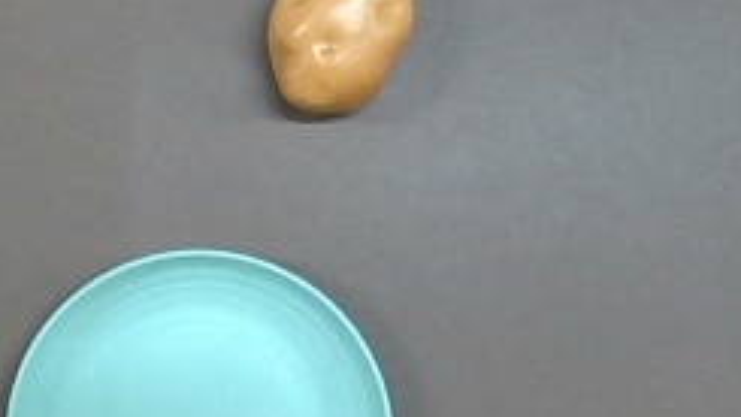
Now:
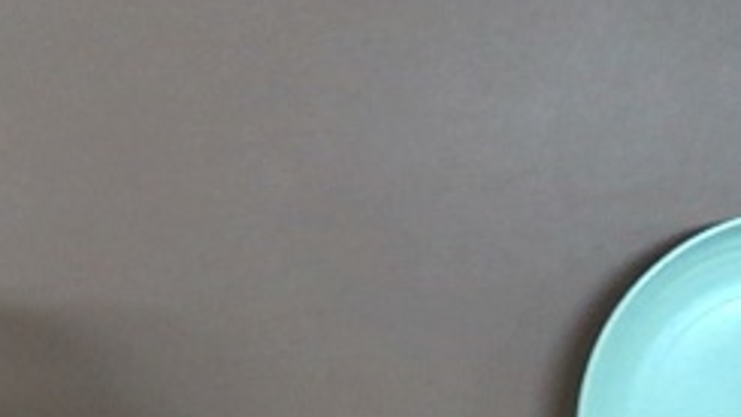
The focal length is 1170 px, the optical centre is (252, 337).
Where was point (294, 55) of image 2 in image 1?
out of view
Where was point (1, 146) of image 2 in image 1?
out of view
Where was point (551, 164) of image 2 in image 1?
[19, 193]
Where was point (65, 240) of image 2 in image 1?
out of view
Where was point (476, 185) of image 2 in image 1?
out of view
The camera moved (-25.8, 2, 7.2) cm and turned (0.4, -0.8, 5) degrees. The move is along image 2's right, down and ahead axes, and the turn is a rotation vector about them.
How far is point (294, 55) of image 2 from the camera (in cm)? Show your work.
Match in image 1: out of view, so can't triangulate
Depth ≈ 54.1 cm
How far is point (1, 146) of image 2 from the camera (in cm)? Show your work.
Match in image 1: out of view, so can't triangulate
Depth ≈ 54.8 cm
